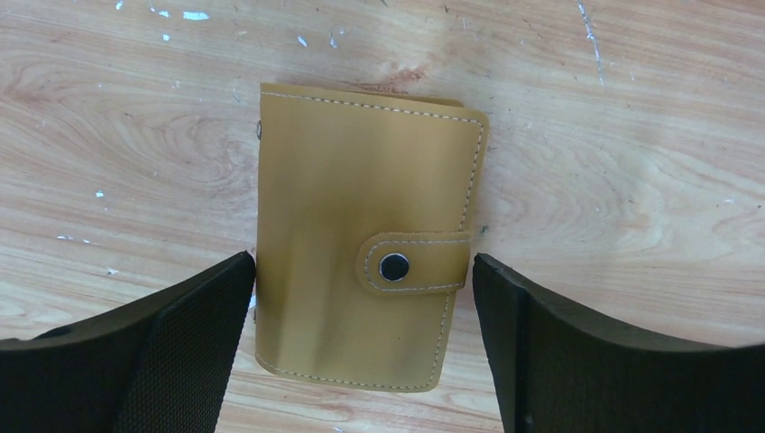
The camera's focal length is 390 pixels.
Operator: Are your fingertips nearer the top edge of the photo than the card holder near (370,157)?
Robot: no
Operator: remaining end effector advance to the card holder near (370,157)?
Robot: 0.4 in
